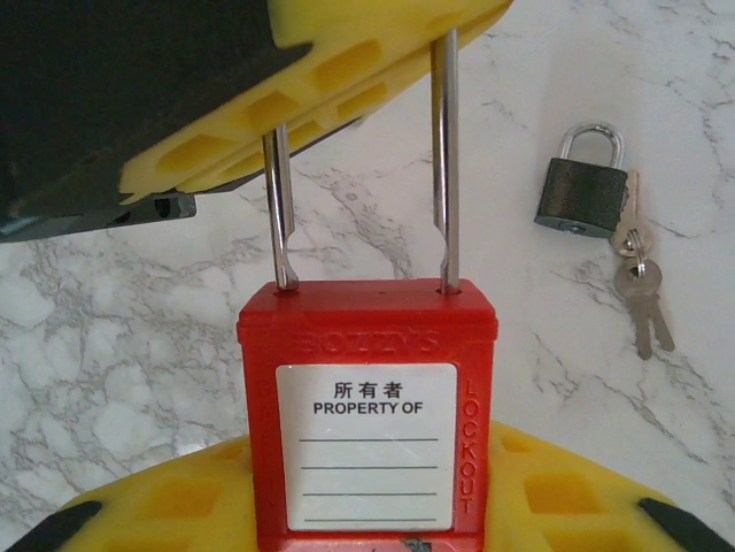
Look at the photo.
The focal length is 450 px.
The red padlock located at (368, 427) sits 68 mm from the camera.
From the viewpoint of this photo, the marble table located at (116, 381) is 219 mm away.
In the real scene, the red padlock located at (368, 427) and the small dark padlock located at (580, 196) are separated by 158 mm, point to point.
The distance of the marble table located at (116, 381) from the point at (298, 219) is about 119 mm.
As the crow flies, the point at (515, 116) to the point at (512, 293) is 86 mm.
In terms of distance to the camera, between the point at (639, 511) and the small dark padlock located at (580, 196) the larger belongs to the small dark padlock located at (580, 196).
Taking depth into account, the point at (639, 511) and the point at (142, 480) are 72 mm apart.
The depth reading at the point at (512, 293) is 194 mm.
